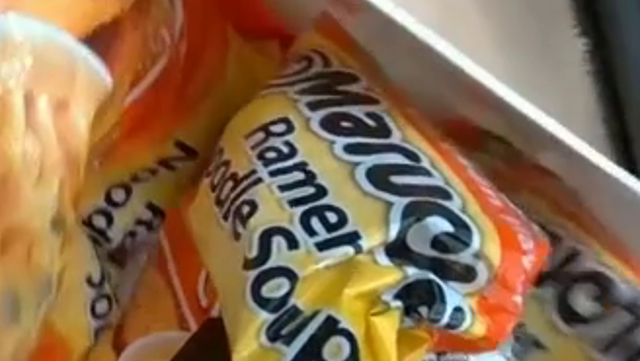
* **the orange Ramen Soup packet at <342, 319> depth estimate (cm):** 8.5
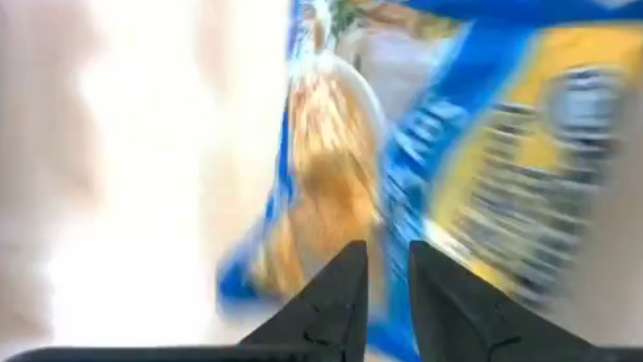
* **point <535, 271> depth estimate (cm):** 14.0
